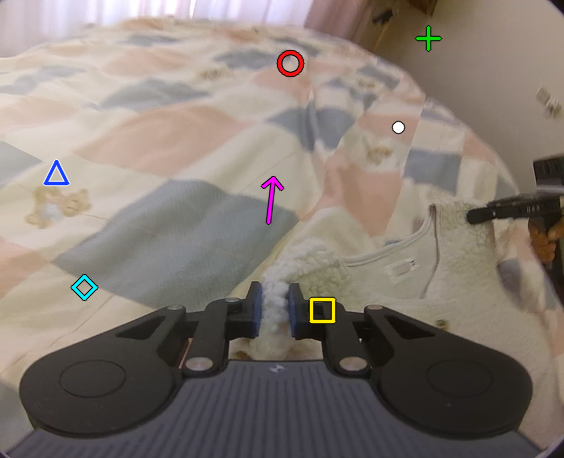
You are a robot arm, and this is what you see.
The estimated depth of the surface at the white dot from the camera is 48.6 centimeters.
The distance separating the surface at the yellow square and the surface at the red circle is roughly 55.3 centimeters.
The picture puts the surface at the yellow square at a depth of 9.7 centimeters.
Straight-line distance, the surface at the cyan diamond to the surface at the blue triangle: 13.7 centimeters.
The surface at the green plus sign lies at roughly 125.4 centimeters from the camera.
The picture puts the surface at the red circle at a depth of 49.5 centimeters.
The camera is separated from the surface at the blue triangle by 19.8 centimeters.
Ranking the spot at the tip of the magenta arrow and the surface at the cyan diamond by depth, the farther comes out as the spot at the tip of the magenta arrow.
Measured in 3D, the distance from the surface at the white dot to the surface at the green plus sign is 155.0 centimeters.
